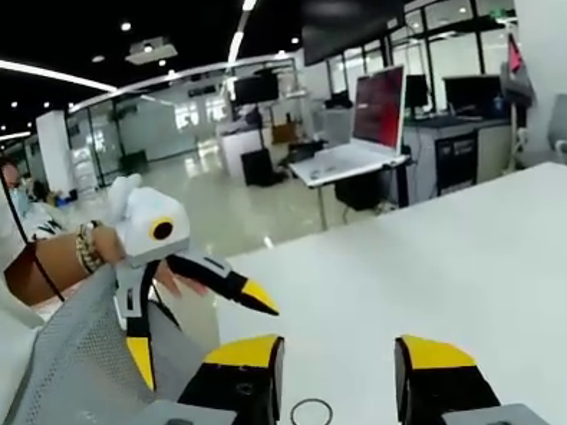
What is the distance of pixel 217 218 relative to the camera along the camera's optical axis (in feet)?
10.049

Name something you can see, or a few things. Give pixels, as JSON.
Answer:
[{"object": "ring", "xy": [310, 412]}]

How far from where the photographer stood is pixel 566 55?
123.7 centimetres

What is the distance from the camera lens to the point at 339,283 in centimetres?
48.2

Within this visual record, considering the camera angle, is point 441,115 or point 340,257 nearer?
point 340,257

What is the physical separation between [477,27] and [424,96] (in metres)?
1.386

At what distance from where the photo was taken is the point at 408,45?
3.789 meters

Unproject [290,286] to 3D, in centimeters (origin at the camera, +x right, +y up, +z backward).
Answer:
(1.0, -12.5, -50.4)

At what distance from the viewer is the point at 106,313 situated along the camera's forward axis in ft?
0.870

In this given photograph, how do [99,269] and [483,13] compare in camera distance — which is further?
[483,13]

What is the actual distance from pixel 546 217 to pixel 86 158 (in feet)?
20.247

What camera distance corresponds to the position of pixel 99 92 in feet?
15.519

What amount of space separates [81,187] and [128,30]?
2947 mm

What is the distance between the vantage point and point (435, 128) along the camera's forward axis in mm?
1854

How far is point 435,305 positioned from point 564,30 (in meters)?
2.409

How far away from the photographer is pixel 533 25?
1.404m

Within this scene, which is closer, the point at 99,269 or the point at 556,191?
the point at 99,269

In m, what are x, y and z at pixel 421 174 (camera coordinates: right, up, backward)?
(1.010, 0.275, -2.063)
